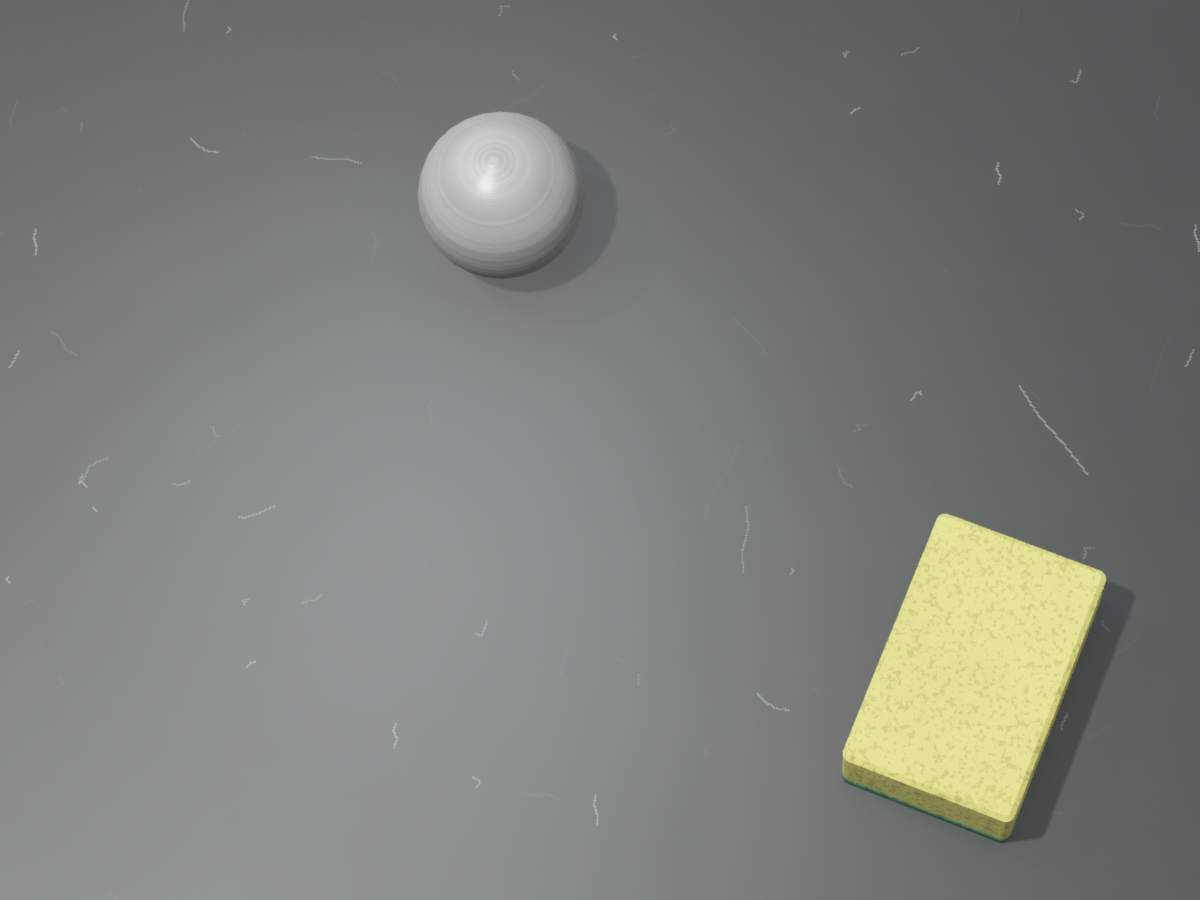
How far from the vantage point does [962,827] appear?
129.9cm

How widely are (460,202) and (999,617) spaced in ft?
0.87

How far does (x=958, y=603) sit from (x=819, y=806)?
0.10m

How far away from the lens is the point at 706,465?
4.451 feet

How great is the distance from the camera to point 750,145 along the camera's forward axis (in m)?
1.40

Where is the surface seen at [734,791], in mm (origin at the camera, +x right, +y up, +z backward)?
(52, -132, -1312)

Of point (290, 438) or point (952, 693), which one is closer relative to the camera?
point (952, 693)

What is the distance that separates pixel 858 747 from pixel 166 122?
15.75 inches

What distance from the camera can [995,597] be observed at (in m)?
1.29

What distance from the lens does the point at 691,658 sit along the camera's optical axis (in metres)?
1.33

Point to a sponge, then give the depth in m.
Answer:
(972, 677), 1.282 m

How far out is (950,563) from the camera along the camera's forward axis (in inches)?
51.07

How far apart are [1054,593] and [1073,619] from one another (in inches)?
0.49

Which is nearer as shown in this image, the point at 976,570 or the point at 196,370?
the point at 976,570

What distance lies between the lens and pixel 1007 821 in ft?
4.15

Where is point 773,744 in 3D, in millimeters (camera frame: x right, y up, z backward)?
(67, -114, -1317)

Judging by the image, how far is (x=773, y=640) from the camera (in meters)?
1.33
